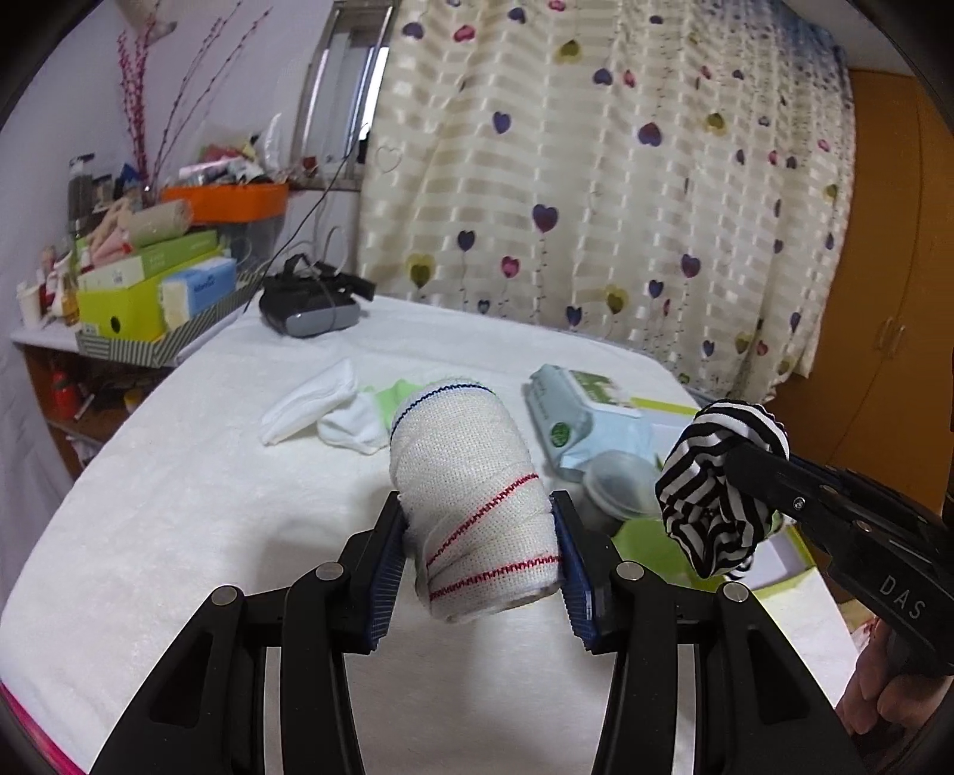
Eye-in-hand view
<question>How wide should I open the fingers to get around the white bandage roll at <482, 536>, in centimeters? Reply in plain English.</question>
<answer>In reality, the white bandage roll at <482, 536> is 4.0 centimeters wide.</answer>
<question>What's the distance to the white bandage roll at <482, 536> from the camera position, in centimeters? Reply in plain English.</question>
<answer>From where the picture was taken, the white bandage roll at <482, 536> is about 8.7 centimeters away.</answer>
